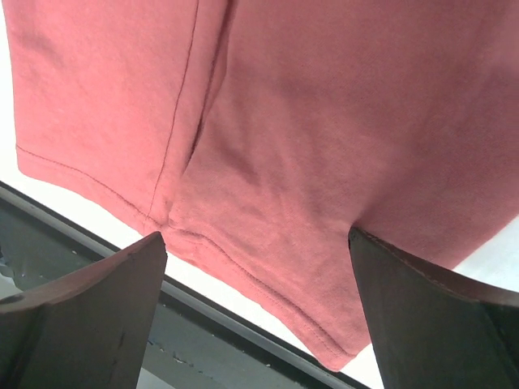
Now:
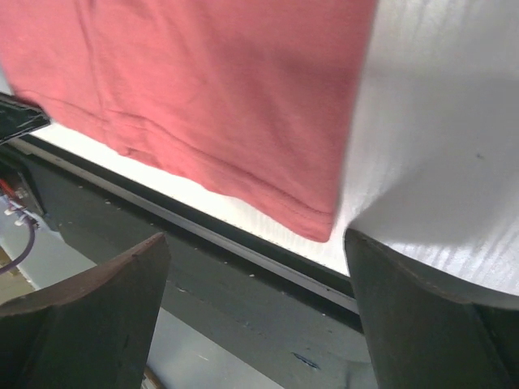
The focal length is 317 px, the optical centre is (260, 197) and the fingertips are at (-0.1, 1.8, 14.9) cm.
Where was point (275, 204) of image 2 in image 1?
[313, 337]
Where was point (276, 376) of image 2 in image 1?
out of view
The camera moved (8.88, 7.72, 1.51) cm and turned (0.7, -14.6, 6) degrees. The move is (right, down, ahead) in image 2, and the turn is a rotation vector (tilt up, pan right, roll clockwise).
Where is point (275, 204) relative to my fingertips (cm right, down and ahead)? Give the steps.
Same point in image 1: (313, 337)
Lens distortion: small
Without the rotation = (313, 337) rotated by (-0.7, 14.6, -6) degrees = (419, 343)
Disparity in x = 419 - 275 = 144 px
Pixels from centre = 419 - 260 = 159 px
Depth = (focal length · move right - pixels from centre · move ahead) / disparity = (317 · 8.88 - 159 · 1.51) / 144 = (2814.96 - 240.09) / 144 = 2574.87 / 144 = 17.9 cm
Right of the camera = (x - centre x) · depth / focal length = (275 - 260) · 17.9 / 317 = 0.8 cm
Down from the camera = (y - centre y) · depth / focal length = (204 - 197) · 17.9 / 317 = 0.4 cm
Offset = (right, down, depth) - fingertips = (0.8, 0.4, 17.9) - (-0.1, 1.8, 14.9) = (0.9, -1.4, 3.0) cm
Is that point where the fingertips would close? no
